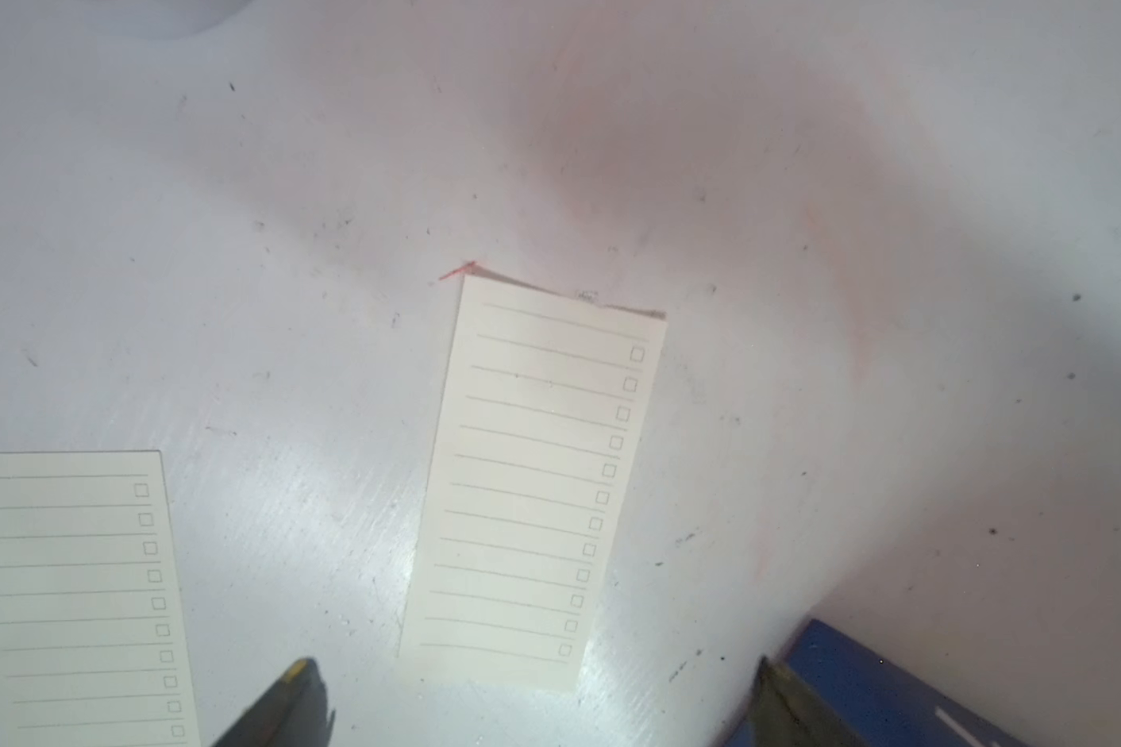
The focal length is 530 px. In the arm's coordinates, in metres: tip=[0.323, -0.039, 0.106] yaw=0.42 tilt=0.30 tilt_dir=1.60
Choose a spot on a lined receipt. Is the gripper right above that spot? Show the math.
Lined receipt: at (60, 521)
Where the gripper would land: (500, 485)
Gap right in the picture ≈ -0.149 m
Gap up in the picture ≈ -0.007 m
Picture right, in the arm's axes = (cos(yaw), sin(yaw)) = (cos(0.42), sin(0.42)) = (0.913, 0.408)
Picture up, in the arm's axes = (-sin(yaw), cos(yaw)) = (-0.408, 0.913)
Move = gap right · picture right + gap up · picture up = -0.149 · (0.913, 0.408) + (-0.007) · (-0.408, 0.913) = (-0.133, -0.067) m
New position = tip + move = (0.323, -0.039) + (-0.133, -0.067) = (0.190, -0.106) m
Distance to move = √((-0.133)² + (-0.067)²) = 0.149 m
Lined up (within 0.02 m)? 0.149 ≥ 0.02, so no
